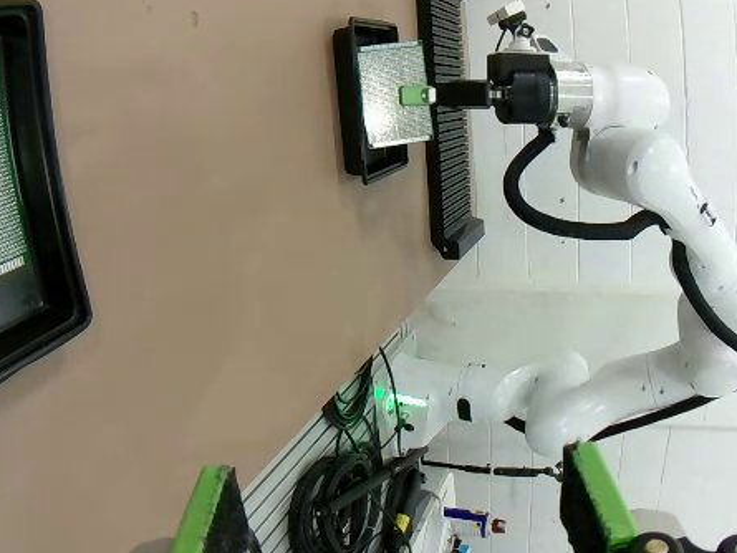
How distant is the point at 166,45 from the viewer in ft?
1.32

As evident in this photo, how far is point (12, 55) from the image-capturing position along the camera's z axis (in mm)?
275

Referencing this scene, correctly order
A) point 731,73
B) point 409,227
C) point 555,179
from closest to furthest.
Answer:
point 409,227 → point 731,73 → point 555,179

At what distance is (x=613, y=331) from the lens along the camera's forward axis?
80.20 inches

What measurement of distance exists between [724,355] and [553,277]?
54.81 inches

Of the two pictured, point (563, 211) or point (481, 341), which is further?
point (481, 341)

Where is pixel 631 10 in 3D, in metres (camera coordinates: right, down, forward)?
(0.865, -0.899, 1.734)

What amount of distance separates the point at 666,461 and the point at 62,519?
2249mm

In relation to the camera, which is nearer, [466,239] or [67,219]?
[67,219]

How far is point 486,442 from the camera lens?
236.2 cm

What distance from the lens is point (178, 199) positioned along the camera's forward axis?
0.43m

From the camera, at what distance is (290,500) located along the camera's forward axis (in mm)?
866

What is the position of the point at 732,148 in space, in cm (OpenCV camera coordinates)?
(119.5, -43.2, 169.2)

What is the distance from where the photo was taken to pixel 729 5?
1573 mm

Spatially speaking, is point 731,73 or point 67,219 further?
point 731,73

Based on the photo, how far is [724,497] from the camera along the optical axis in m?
1.97

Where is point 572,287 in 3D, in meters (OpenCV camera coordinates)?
(0.739, 0.039, 2.091)

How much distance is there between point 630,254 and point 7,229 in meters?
2.01

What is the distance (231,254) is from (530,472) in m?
2.06

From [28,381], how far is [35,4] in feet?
0.69

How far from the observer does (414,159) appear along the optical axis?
892mm

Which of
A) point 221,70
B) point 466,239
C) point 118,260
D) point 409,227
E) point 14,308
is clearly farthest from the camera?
point 466,239

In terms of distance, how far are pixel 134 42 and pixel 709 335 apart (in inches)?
30.56
